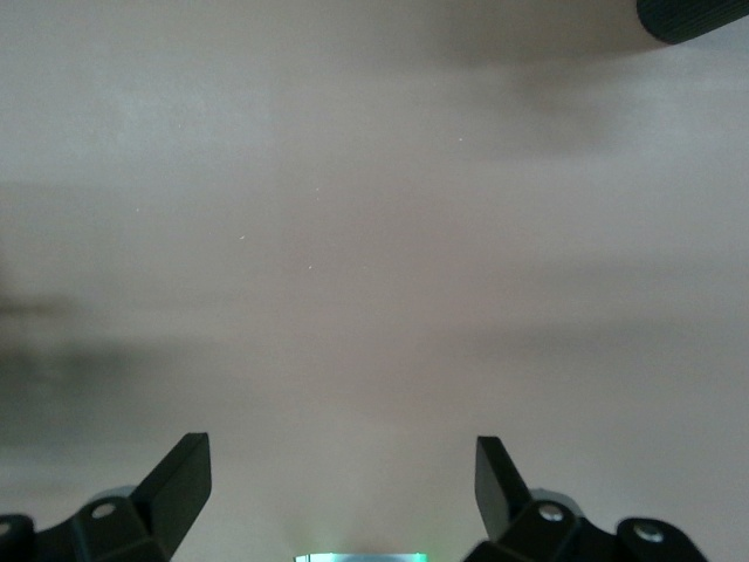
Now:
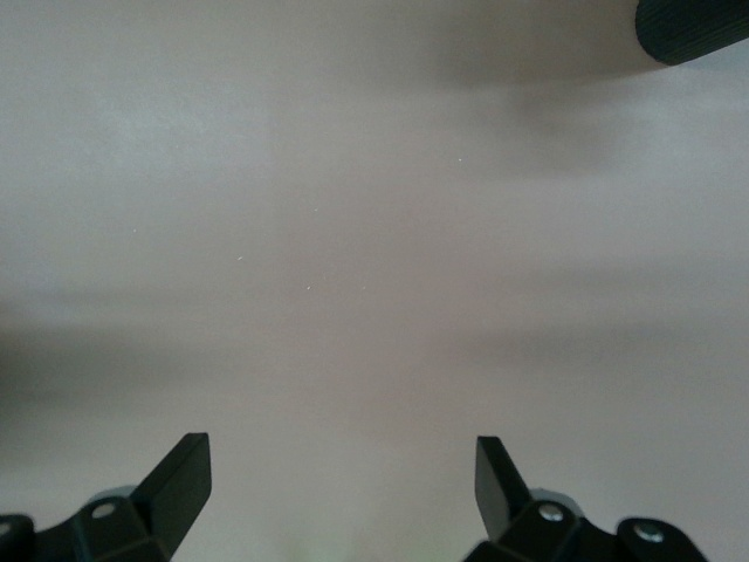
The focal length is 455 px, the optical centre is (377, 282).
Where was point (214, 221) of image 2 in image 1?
[217, 201]
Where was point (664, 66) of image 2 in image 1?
[664, 45]
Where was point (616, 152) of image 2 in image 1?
[615, 132]
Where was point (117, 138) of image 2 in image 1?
[119, 117]
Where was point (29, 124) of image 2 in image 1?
[31, 103]
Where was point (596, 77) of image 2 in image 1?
[596, 57]
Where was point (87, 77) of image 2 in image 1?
[88, 55]
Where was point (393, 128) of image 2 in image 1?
[395, 107]
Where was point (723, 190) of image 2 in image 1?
[721, 170]
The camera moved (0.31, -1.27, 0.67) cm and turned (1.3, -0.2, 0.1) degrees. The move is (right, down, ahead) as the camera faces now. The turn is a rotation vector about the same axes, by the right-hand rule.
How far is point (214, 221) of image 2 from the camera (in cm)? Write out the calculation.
In image 1: (217, 201)
Lens distortion: small
Without the rotation = (217, 201) rotated by (-1.3, 0.2, -0.1) degrees = (219, 212)
Shift in y = 212 − 221 = -9 px, too small to triangulate
Estimated depth ≈ 53.8 cm
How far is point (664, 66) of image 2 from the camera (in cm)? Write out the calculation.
In image 1: (664, 45)
Lens distortion: small
Without the rotation = (664, 45) rotated by (-1.3, 0.2, -0.1) degrees = (663, 57)
Shift in y = 57 − 66 = -9 px, too small to triangulate
Estimated depth ≈ 48.9 cm
